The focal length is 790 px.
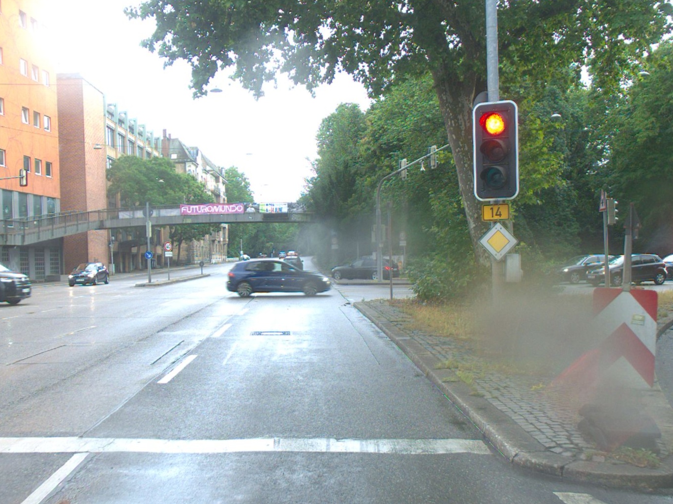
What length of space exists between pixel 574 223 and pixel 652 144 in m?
10.3

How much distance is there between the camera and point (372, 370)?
10.9 m

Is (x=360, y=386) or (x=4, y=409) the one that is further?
(x=360, y=386)

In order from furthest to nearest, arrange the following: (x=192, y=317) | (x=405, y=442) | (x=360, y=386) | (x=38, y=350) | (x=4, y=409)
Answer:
(x=192, y=317)
(x=38, y=350)
(x=360, y=386)
(x=4, y=409)
(x=405, y=442)

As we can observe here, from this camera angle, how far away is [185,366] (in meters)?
11.0

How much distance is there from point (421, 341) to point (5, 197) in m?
57.1

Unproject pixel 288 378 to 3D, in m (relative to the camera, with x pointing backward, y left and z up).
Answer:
(-9.93, 0.60, -1.51)

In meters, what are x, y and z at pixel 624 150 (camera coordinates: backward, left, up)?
(-62.26, -22.08, 7.46)

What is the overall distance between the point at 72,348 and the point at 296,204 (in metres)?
62.9

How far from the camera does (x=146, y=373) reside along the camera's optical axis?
10519 millimetres

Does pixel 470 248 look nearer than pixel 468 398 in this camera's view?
No

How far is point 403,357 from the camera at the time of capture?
12301 mm

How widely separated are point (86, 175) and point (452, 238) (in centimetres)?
6127

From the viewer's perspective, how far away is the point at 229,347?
534 inches

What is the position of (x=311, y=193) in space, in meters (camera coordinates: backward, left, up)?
(-66.96, 2.09, 4.71)

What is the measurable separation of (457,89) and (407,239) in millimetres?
31040

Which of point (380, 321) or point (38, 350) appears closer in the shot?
point (38, 350)

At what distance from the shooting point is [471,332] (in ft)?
47.5

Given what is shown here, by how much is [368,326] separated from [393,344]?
13.1 ft

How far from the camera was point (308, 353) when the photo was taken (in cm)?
1268

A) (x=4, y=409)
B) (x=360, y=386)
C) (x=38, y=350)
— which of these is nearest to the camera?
(x=4, y=409)

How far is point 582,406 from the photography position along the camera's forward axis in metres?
7.08

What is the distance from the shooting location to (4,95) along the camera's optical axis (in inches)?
2485
